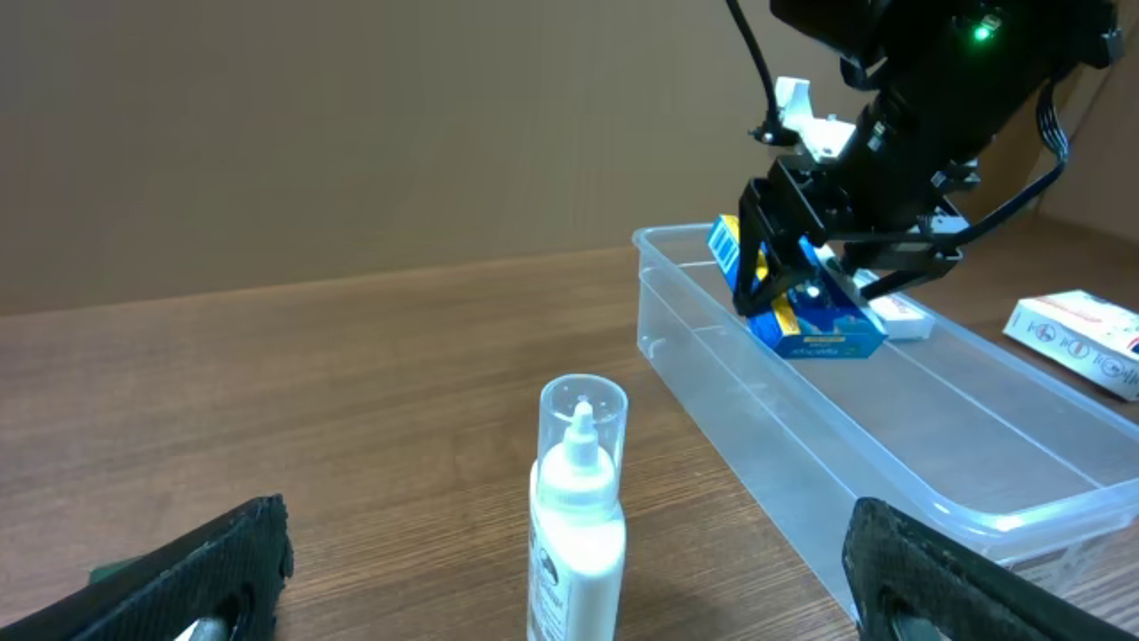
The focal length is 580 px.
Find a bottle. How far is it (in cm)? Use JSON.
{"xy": [575, 472], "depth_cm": 18.6}
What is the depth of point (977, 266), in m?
0.665
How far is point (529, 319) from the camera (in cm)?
52.6
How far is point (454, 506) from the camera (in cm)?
33.2
